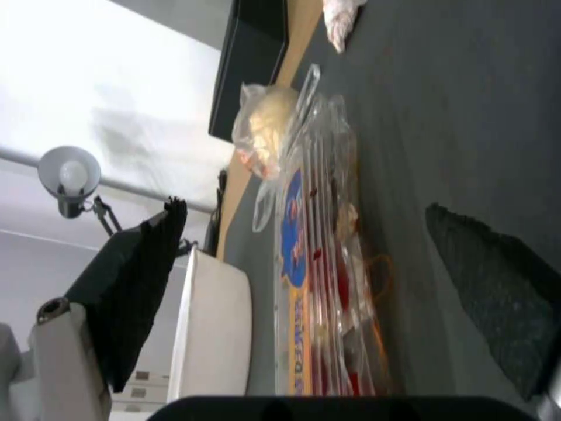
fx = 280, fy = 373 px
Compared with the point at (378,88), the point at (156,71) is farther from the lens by 463 mm.
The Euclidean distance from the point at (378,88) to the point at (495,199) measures 113 mm.
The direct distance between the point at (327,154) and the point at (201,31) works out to 560 mm.
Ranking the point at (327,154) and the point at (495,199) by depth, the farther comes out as the point at (327,154).
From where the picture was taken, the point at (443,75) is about 159 mm away.
